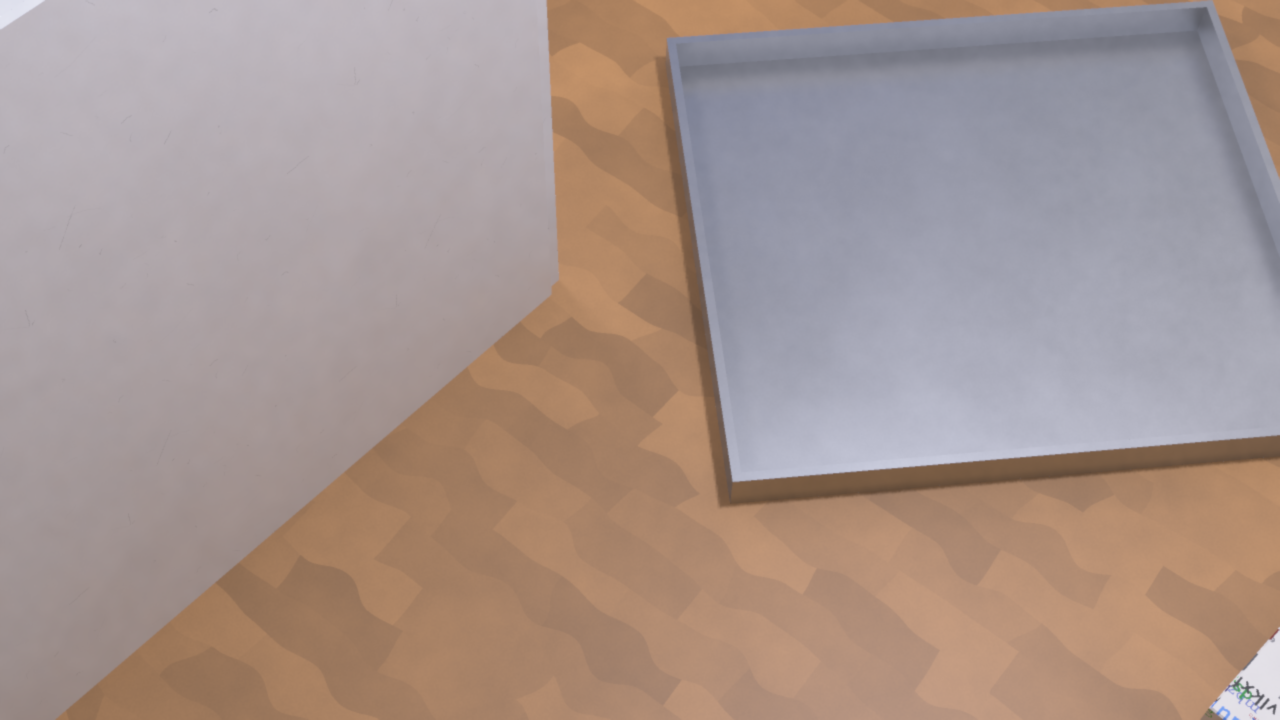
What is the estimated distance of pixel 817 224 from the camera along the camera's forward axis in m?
0.900

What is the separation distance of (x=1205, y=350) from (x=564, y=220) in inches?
12.76

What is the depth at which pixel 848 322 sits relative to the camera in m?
0.868

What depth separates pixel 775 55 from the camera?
0.955 metres

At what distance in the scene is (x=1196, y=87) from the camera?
952mm

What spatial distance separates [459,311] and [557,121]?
0.546ft

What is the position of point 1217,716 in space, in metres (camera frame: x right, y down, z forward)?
(0.232, 0.143, 0.709)

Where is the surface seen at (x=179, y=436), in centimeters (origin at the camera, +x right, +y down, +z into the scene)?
(-18.2, 3.0, 69.7)

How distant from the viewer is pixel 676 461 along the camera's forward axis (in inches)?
32.61

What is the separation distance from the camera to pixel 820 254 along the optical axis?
0.890 m

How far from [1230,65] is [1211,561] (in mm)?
286

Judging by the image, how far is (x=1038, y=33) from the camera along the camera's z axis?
0.962 metres

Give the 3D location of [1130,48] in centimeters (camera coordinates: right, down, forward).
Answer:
(26.8, -17.0, 96.6)

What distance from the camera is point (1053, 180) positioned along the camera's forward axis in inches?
36.09

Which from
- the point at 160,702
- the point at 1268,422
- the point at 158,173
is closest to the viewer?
the point at 158,173

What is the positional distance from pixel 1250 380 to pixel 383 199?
0.430 metres

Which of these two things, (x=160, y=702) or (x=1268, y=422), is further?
(x=1268, y=422)

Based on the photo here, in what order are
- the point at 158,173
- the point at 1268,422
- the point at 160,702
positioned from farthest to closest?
the point at 1268,422 > the point at 160,702 > the point at 158,173

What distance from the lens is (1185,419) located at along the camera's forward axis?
2.758ft

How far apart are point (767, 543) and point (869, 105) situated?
0.873 ft

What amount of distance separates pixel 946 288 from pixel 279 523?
1.128 feet
